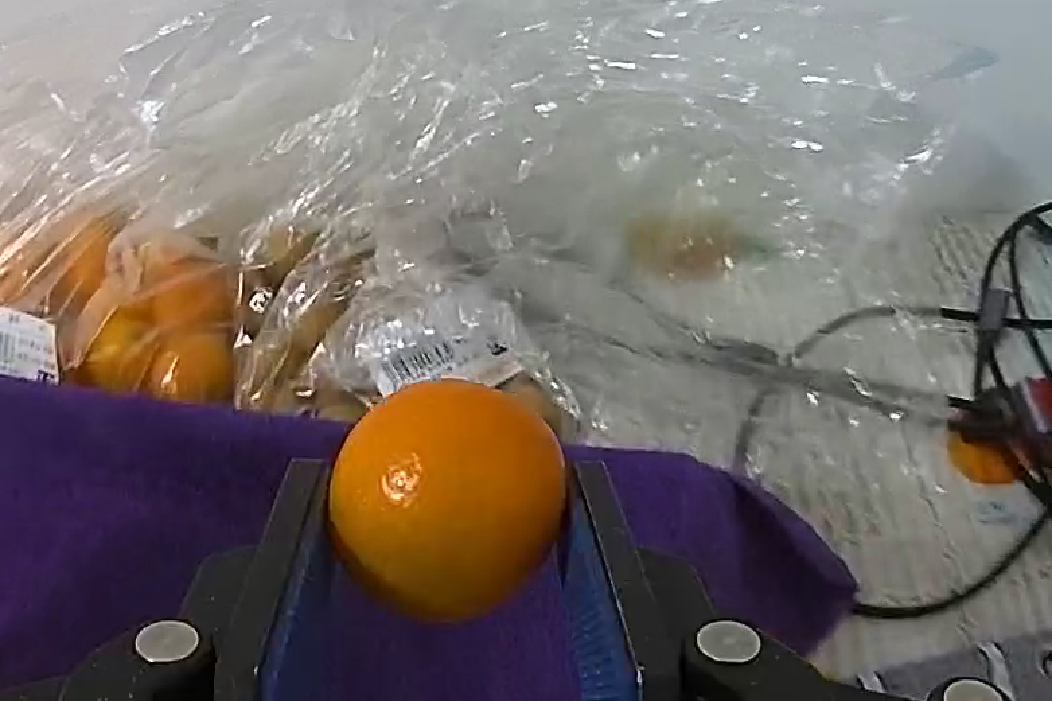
**Check whether the width of the smaller orange at (448, 485) is under 2 centimetres. (Y/N)**
N

